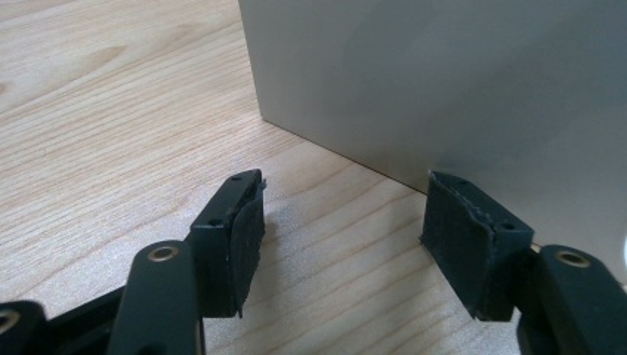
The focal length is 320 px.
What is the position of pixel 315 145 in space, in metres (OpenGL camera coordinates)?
(0.002, 0.012, -0.127)

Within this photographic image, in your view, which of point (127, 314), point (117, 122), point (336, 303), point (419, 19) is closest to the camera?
point (127, 314)

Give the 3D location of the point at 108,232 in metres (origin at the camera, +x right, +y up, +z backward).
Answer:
(-0.068, -0.019, -0.107)

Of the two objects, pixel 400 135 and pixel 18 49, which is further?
pixel 18 49

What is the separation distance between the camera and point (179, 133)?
0.421ft

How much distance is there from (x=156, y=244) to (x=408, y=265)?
7.6 centimetres

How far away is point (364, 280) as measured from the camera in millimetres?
101

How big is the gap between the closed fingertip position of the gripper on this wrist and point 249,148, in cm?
4.2

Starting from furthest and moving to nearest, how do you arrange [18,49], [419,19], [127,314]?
1. [18,49]
2. [419,19]
3. [127,314]

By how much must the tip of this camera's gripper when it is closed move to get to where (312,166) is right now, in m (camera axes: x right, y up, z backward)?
(-0.010, 0.011, -0.010)

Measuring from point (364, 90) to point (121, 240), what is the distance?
92 millimetres

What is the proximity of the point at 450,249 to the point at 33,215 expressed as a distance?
134 mm

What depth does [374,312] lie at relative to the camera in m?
0.096

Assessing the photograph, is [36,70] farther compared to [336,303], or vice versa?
[36,70]

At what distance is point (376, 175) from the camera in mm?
121

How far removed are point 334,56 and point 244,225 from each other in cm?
5.5

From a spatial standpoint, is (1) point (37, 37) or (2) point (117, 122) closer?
(2) point (117, 122)

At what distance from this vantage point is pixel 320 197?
0.115 meters

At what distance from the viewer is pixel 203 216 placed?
2.74 inches

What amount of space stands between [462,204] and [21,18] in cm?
22.3

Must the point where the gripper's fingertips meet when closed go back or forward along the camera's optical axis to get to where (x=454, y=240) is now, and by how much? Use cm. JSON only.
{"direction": "back", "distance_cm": 3.5}

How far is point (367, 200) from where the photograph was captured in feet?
0.379

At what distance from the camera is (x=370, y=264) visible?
4.08 inches

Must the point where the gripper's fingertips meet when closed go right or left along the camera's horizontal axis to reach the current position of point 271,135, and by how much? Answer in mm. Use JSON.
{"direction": "left", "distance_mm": 27}

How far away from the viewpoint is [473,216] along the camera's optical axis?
0.231 feet

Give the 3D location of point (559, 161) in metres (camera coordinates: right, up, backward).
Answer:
(0.063, 0.004, -0.081)

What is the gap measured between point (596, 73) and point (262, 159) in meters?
0.098
